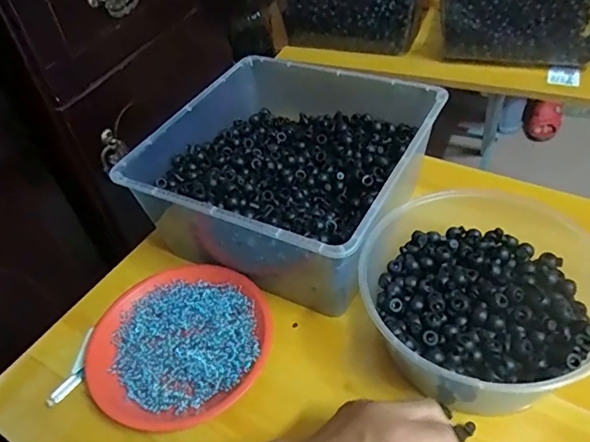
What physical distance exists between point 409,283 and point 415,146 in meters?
0.149

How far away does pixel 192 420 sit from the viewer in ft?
1.572

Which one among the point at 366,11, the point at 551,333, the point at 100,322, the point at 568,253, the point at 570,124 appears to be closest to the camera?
the point at 551,333

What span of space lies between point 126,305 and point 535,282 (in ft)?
1.460

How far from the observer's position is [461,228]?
1.863 ft

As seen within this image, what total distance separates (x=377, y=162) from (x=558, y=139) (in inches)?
50.24

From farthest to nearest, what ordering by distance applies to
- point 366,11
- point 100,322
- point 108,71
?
1. point 366,11
2. point 108,71
3. point 100,322

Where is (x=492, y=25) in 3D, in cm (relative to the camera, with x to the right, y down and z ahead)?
(40.4, -40.0, 102.7)

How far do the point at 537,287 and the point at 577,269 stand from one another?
44mm

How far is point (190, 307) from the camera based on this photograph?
57.3 centimetres

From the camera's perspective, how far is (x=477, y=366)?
0.453 meters

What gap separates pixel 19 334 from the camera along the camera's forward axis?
0.659m

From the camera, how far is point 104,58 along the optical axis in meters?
0.664

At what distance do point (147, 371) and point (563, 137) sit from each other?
1594 millimetres

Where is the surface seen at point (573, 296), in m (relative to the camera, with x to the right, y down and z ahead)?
(0.275, 0.074, 0.495)

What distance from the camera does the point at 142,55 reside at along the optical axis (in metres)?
0.715

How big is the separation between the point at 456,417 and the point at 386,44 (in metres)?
0.759

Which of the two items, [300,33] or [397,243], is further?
[300,33]

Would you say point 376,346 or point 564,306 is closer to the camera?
point 564,306

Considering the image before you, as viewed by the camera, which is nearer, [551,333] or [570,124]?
[551,333]

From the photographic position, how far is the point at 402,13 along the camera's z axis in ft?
3.406

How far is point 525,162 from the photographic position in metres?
1.639

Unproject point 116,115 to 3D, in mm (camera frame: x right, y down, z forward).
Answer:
(-253, -150, 712)
